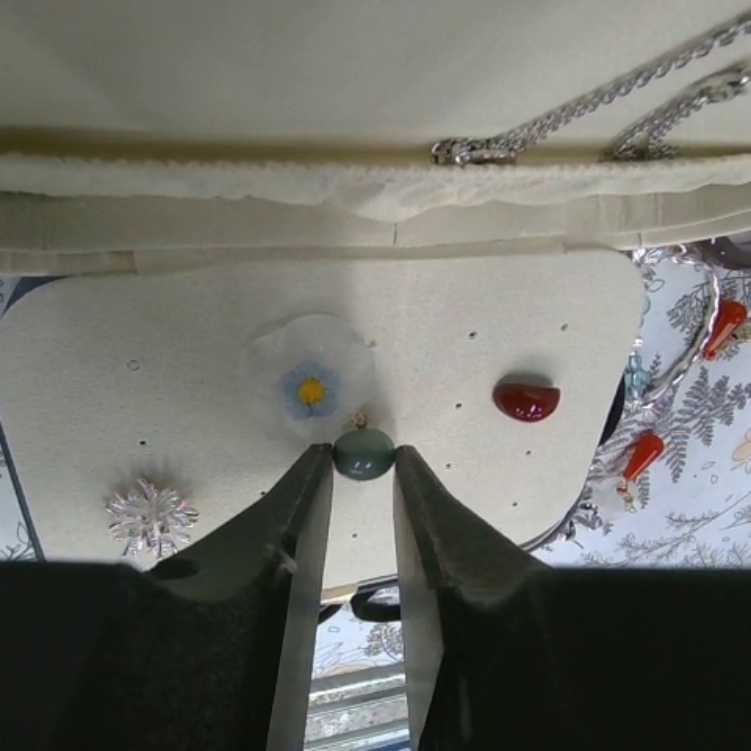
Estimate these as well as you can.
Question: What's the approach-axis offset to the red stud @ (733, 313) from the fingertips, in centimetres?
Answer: 7.4 cm

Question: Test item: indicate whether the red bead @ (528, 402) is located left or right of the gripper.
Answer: Right

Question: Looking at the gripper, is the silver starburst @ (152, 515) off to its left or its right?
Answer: Left

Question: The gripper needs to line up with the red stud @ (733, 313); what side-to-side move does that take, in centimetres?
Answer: Right by 13.2 cm

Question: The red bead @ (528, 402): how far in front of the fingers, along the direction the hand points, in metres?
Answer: 0.015 m

